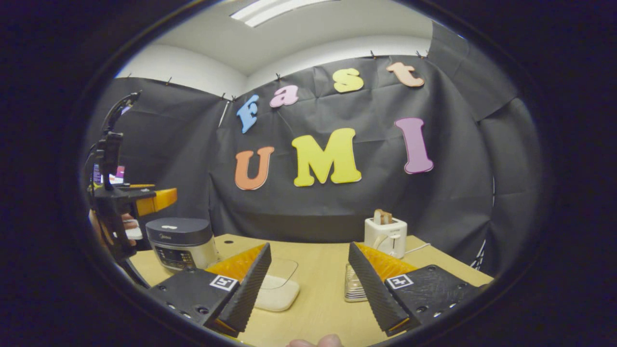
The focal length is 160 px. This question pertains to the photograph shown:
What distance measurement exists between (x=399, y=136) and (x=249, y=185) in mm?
966

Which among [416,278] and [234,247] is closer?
[416,278]

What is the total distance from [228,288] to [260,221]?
36.91 inches

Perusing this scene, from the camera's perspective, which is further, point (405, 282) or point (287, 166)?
point (287, 166)

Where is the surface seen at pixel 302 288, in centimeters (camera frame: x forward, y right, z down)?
(38.5, -1.4, 34.0)

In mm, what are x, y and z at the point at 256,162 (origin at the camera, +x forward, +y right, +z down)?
(1024, -340, -200)

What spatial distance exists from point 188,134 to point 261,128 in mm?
666

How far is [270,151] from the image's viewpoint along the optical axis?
98.7 cm

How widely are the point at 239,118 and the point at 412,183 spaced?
1.42 metres

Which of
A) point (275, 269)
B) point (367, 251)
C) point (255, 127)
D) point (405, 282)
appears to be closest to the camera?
point (405, 282)

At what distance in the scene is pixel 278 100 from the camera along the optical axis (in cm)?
102.5

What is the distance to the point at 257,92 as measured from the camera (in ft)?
3.81

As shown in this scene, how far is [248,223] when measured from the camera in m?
0.99

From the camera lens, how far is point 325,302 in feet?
0.99

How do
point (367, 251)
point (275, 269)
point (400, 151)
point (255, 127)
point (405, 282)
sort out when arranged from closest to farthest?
point (405, 282)
point (367, 251)
point (275, 269)
point (400, 151)
point (255, 127)

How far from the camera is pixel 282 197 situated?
0.90 meters

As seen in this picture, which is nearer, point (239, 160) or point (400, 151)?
point (400, 151)

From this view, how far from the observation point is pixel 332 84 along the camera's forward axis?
839 millimetres

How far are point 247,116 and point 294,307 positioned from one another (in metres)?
1.42

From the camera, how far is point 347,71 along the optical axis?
795 mm

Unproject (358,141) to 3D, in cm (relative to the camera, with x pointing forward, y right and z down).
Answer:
(75.4, 26.6, -27.2)

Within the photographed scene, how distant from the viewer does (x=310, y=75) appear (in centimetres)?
93.2

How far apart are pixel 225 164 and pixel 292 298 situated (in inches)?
45.49
